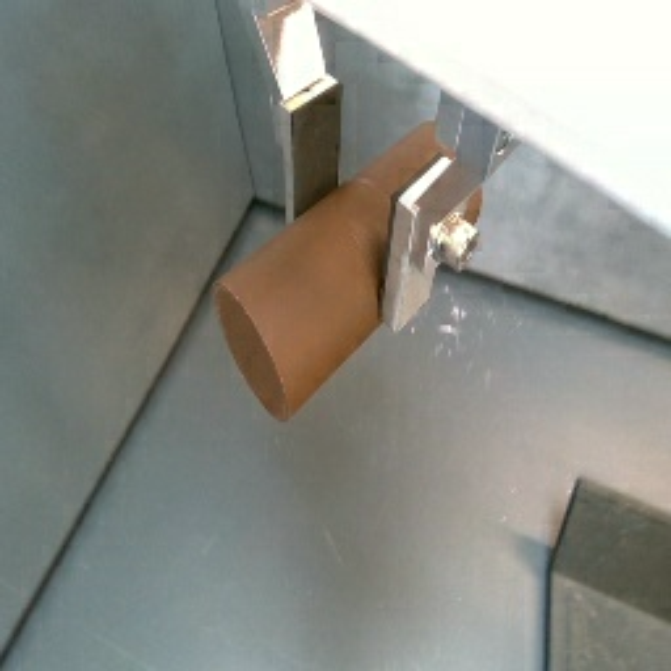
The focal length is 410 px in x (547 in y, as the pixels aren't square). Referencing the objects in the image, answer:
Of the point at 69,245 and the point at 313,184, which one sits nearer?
the point at 313,184

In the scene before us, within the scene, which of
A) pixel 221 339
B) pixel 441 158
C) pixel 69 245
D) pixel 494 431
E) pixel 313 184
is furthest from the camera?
pixel 221 339

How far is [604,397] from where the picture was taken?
0.271m

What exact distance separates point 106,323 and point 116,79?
0.122 meters

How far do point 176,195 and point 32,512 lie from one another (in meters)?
0.171

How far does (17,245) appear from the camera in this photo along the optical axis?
21.7 centimetres

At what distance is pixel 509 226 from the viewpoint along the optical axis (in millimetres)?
299

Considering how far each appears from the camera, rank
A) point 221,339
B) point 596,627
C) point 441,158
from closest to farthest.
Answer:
point 441,158 < point 596,627 < point 221,339

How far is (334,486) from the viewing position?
9.53 inches

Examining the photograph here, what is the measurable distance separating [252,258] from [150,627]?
0.163m

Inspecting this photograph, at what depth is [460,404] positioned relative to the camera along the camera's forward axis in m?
0.267

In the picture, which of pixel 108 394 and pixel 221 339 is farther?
pixel 221 339

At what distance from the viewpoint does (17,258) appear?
0.216 m

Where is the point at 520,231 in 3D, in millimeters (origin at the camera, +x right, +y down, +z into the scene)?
(141, -58, 298)

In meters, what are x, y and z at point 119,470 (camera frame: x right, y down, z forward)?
(-0.125, 0.060, 0.245)

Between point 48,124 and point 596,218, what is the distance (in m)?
0.355

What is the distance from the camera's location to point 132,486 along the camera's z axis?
0.240 m

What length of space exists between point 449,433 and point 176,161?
0.234 metres

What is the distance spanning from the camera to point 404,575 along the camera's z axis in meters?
0.220

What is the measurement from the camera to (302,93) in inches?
5.36

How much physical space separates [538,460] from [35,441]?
0.939 feet

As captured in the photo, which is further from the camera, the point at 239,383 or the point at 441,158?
the point at 239,383

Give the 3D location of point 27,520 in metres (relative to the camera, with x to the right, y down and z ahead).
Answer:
(-0.154, 0.070, 0.208)
